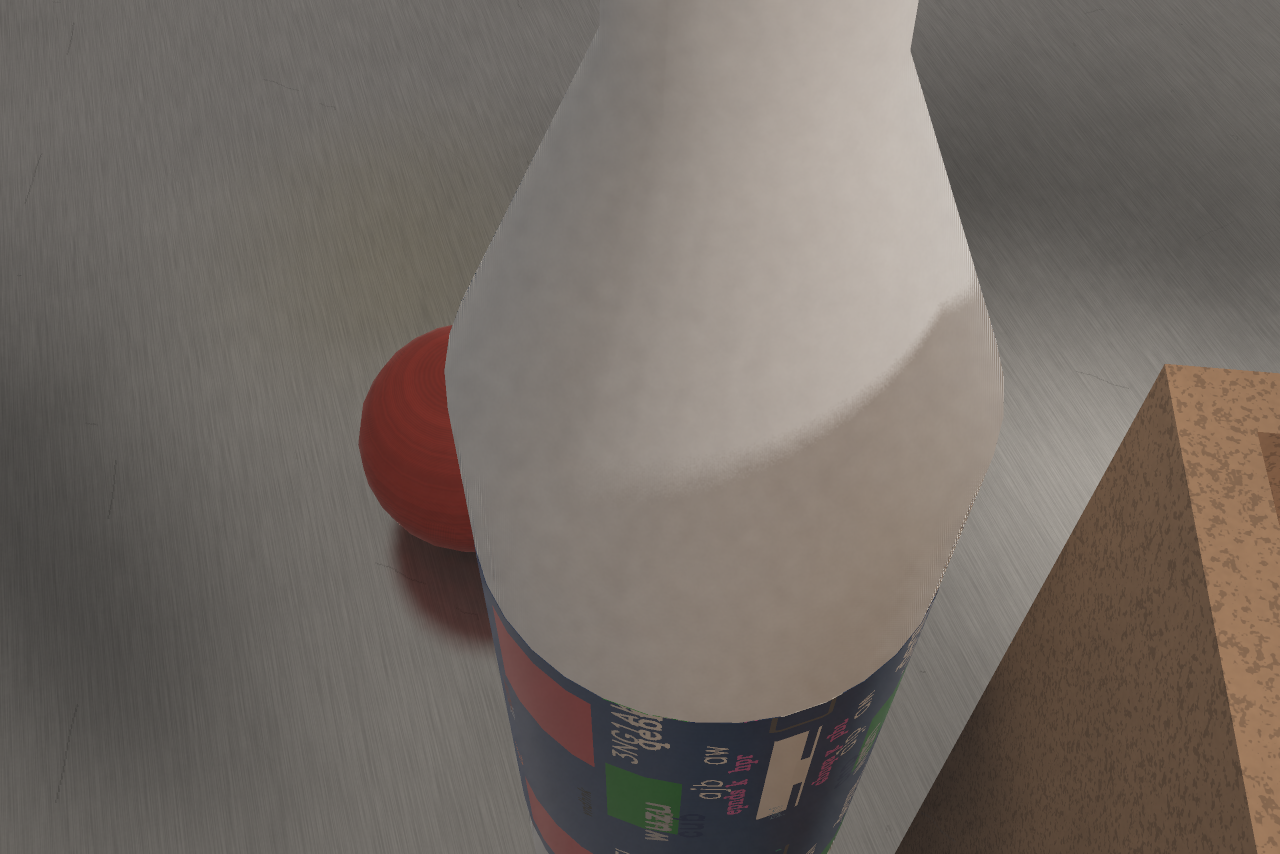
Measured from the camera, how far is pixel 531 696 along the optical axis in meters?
0.199

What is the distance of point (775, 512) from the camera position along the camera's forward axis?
5.52 inches

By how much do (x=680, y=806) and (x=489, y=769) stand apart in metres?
0.133

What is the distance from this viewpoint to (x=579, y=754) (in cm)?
20.1

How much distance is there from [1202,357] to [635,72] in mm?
347

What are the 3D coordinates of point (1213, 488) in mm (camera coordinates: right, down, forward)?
(54, 6, 116)

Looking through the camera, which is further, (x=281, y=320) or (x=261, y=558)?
(x=281, y=320)

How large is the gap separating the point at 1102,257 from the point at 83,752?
0.362 m

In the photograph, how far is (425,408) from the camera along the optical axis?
0.323 meters

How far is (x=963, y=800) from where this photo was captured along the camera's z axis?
0.641 feet

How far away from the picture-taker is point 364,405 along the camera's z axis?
1.122 feet

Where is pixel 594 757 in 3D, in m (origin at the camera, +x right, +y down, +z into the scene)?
(-0.007, 0.053, 0.198)

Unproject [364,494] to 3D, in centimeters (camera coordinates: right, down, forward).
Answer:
(-8.4, 2.1, 37.7)

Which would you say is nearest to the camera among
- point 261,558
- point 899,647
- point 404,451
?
point 899,647

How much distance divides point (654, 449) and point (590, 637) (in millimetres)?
38

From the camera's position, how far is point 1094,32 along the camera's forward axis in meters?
0.514

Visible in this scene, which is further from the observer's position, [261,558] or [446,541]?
[261,558]

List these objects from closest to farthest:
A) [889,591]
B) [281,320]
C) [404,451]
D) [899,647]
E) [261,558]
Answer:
[889,591] < [899,647] < [404,451] < [261,558] < [281,320]

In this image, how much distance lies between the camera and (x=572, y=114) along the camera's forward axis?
0.433ft

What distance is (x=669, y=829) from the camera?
21.4 centimetres

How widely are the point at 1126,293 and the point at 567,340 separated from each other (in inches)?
13.45

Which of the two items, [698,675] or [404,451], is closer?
[698,675]

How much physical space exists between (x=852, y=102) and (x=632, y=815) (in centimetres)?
13.8
